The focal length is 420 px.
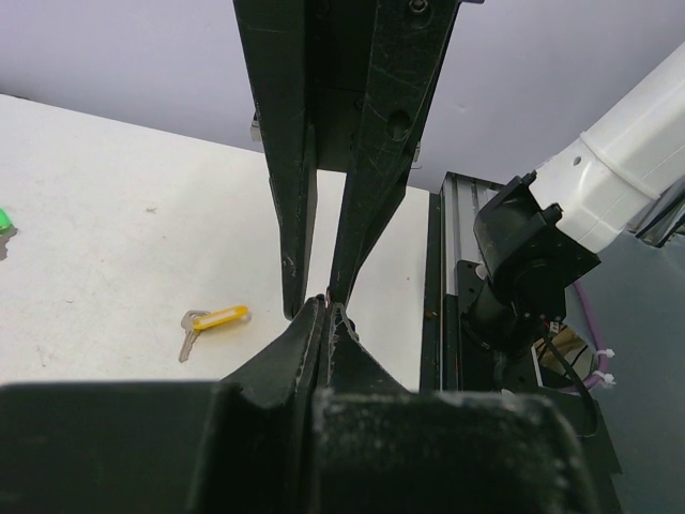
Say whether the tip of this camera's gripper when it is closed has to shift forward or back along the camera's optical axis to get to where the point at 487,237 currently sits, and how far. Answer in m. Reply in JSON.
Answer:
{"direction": "forward", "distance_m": 0.183}

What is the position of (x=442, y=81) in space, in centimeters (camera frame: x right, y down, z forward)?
(13.6, -23.9, 55.6)

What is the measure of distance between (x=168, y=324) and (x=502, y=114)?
0.494m

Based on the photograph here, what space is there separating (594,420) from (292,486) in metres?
0.375

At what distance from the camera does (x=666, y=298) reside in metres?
0.504

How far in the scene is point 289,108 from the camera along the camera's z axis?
14.0 centimetres

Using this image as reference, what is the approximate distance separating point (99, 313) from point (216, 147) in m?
0.321

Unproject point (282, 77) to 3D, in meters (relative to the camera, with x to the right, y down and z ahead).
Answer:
(-0.019, -0.059, 0.135)

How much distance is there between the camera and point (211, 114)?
643mm

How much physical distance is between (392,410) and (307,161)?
12.6 centimetres

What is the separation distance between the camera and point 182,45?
0.586 metres

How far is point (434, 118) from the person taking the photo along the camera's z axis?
0.589 meters

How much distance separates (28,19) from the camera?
603mm

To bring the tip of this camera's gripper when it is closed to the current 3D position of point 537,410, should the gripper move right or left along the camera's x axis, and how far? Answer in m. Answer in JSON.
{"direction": "right", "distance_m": 0.020}

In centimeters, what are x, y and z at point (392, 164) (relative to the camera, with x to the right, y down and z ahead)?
(1.8, -3.3, 14.5)

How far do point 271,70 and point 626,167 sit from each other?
0.242 metres

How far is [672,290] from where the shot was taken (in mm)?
517

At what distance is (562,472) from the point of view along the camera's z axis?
0.030 metres

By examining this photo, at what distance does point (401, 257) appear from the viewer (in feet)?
1.580

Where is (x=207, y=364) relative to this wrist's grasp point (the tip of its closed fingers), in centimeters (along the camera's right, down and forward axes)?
(-10.3, 6.6, 19.1)

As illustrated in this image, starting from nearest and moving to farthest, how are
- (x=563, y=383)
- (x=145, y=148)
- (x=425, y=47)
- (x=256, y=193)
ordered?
(x=425, y=47)
(x=563, y=383)
(x=256, y=193)
(x=145, y=148)

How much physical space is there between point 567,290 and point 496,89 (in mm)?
274

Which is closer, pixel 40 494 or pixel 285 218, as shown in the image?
pixel 40 494

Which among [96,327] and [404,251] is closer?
[96,327]

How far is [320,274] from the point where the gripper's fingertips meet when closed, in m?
0.291

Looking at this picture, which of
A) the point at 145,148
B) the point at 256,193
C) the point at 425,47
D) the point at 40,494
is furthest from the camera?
the point at 145,148
